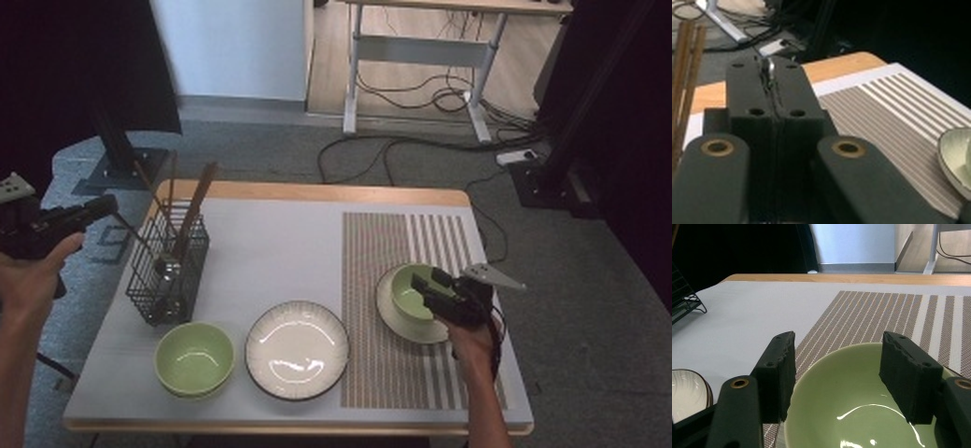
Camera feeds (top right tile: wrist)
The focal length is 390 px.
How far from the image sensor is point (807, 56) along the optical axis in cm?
201.7

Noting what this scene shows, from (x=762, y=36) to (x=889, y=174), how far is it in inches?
86.50

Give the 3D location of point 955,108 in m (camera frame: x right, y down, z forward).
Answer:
(0.233, -0.008, 0.762)

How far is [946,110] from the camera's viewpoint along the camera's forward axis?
748mm

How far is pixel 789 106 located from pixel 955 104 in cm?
72.6

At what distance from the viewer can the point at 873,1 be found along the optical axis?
73.28 inches

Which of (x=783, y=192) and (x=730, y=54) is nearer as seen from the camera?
(x=783, y=192)

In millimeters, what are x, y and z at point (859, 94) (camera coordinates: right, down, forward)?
(61, -32, 702)

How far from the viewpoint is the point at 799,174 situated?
9.1cm

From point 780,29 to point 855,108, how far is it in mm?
1768

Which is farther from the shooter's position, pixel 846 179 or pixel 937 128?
pixel 937 128

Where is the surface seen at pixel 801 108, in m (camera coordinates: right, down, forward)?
(-0.005, -0.001, 0.092)

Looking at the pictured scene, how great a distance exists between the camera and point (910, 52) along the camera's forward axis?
1.742 metres

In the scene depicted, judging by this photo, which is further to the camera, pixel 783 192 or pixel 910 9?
pixel 910 9

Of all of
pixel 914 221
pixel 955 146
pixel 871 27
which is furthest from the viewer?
pixel 871 27

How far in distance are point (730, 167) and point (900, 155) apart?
54.4 cm

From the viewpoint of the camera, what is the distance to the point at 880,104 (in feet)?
2.277

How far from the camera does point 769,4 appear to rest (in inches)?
90.87

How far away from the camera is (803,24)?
2144 millimetres

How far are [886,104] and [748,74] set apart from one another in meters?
0.604

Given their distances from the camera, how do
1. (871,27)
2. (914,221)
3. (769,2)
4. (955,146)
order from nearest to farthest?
(914,221) → (955,146) → (871,27) → (769,2)

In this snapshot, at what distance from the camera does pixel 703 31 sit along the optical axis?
0.971 feet
